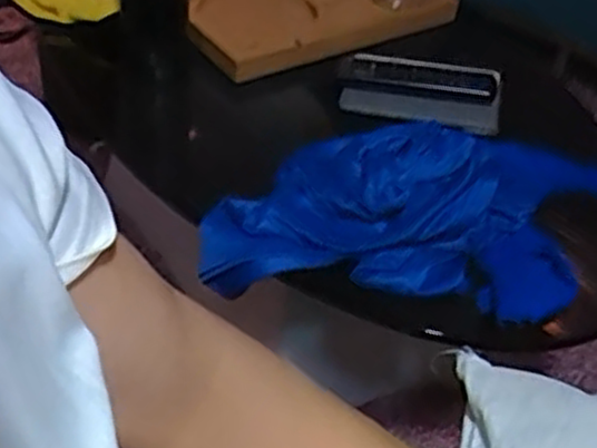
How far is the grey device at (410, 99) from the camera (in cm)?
96.8
